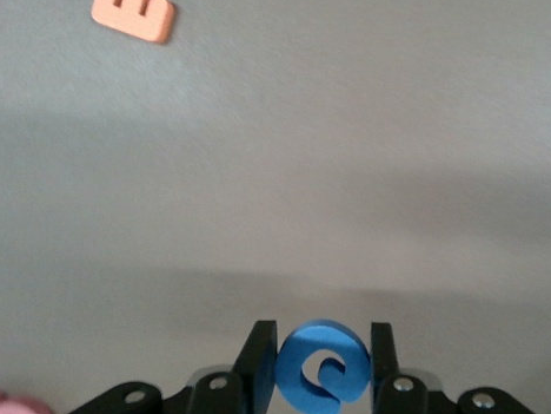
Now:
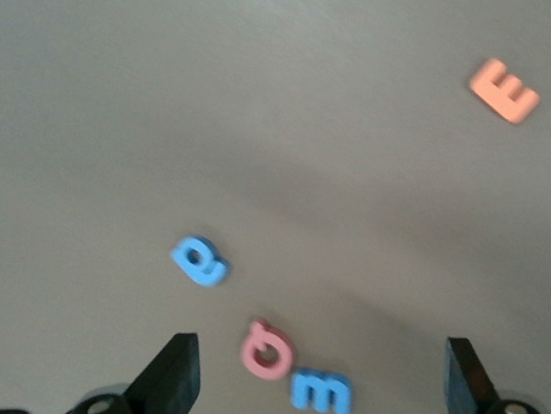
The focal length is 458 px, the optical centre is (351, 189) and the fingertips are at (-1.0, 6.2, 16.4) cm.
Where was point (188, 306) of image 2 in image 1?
out of view
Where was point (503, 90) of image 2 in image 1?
[128, 8]
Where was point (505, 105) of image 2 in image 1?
[138, 24]
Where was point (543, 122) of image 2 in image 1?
[192, 32]
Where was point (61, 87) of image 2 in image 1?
out of view
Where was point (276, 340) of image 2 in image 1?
[14, 409]
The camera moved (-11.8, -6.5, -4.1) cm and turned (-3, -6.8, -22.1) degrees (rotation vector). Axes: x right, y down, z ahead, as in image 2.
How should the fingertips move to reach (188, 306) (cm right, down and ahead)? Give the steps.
Match in image 1: out of view, so can't triangulate
Depth ≈ 30.3 cm
Right of the camera = (x - centre x) * depth / focal length = (188 - 351) * 30.3 / 458 = -10.8 cm
Down from the camera = (y - centre y) * depth / focal length = (306 - 189) * 30.3 / 458 = 7.7 cm
Offset = (right, down, depth) - fingertips = (-10.8, 7.7, 30.3) - (-1.0, 6.2, 16.4) = (-9.8, 1.5, 13.9) cm
If I closed now, would that point be between the fingertips? no
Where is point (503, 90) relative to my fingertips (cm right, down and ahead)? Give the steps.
Match in image 1: (128, 8)
Lens distortion: small
Corrected for the turn = (128, 8) rotated by (3, 6.8, 22.1) degrees = (272, -72)
Shift in x = 272 - 503 = -231 px
Pixels from centre = 272 - 351 = -79 px
Depth = (focal length * move right - pixels from centre * move ahead) / shift = (458 * (-11.8) - (-79) * (-4.1)) / (-231) = (-5404.4 - 323.9) / (-231) = -5728.3 / (-231) = 24.8 cm
Right of the camera = (x - centre x) * depth / focal length = (503 - 351) * 24.8 / 458 = 8.2 cm
Down from the camera = (y - centre y) * depth / focal length = (90 - 189) * 24.8 / 458 = -5.4 cm
Offset = (right, down, depth) - fingertips = (8.2, -5.4, 24.8) - (-1.0, 6.2, 16.4) = (9.2, -11.6, 8.4) cm
If I closed now, would that point be between the fingertips? no
